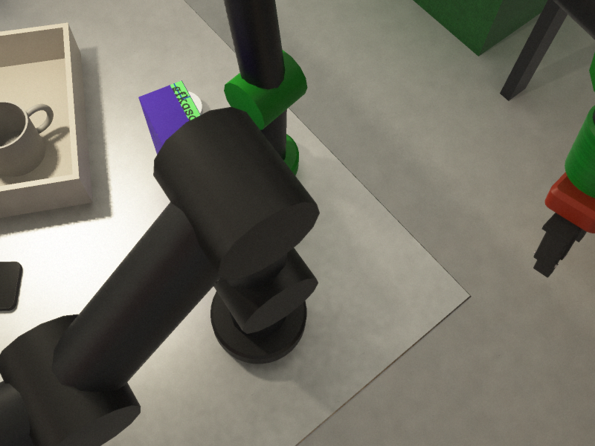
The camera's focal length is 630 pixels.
Question: Okay, the mug located at (27, 144) versus the spot at pixel (151, 339): which one's closer to the camera?
Answer: The spot at pixel (151, 339).

Question: Okay, the spot at pixel (21, 185) versus the spot at pixel (288, 10): which one's closer to the camera?
Answer: The spot at pixel (21, 185).

Question: Okay, the spot at pixel (62, 146) versus the spot at pixel (299, 88): which one's closer to the camera?
Answer: The spot at pixel (299, 88).

Question: Okay, the spot at pixel (152, 262) versus the spot at pixel (160, 361): which one's closer to the camera?
Answer: The spot at pixel (152, 262).

Question: What's the straight distance from the mug located at (27, 144) over to the spot at pixel (288, 10)?
Answer: Approximately 164cm.

